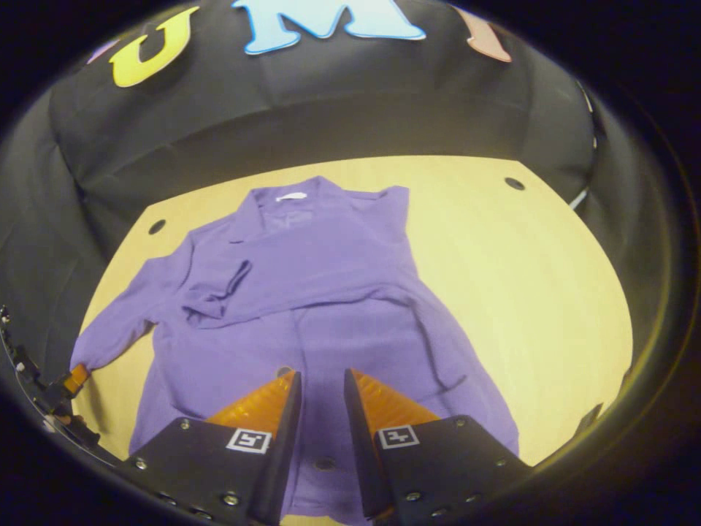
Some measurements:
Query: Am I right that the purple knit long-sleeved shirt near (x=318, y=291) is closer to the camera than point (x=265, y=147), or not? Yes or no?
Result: yes
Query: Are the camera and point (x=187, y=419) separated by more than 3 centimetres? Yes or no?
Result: yes
